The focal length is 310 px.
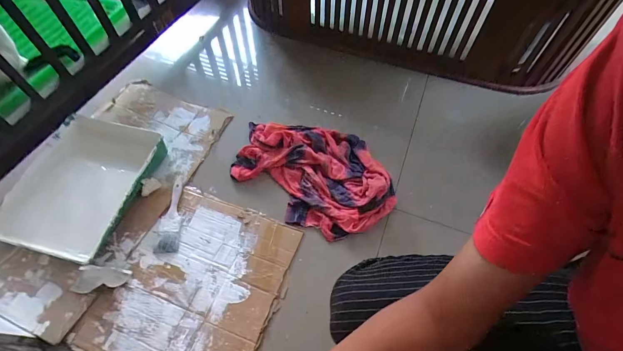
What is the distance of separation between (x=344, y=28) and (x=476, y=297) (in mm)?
976

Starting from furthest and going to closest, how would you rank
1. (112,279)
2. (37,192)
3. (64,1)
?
(64,1)
(37,192)
(112,279)

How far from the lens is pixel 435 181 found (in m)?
1.123

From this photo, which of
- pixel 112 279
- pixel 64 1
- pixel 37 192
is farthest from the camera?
pixel 64 1

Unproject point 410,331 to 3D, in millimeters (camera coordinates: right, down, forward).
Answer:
(95, 149, 298)

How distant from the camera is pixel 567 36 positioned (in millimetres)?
839

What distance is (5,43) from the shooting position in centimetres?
89.8

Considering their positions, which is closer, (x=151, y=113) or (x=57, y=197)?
(x=57, y=197)

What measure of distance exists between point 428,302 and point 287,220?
20.22 inches

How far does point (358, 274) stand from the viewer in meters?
0.424

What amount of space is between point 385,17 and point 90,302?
107.6 centimetres

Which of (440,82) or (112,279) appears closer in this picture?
(112,279)

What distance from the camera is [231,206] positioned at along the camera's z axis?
78.3 cm

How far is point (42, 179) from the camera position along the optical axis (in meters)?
0.755

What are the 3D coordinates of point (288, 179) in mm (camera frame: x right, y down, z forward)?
(-61, 10, 815)

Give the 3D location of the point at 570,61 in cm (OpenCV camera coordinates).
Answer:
(76.9, -33.9, 91.8)

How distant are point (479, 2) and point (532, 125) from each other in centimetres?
76.1

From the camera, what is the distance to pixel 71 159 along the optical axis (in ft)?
2.601

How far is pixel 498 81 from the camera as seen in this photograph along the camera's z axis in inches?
40.15

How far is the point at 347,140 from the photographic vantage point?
0.867 meters

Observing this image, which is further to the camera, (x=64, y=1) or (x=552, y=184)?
(x=64, y=1)

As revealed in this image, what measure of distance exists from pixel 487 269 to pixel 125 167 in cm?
86.9

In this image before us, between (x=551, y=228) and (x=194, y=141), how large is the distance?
0.850 meters
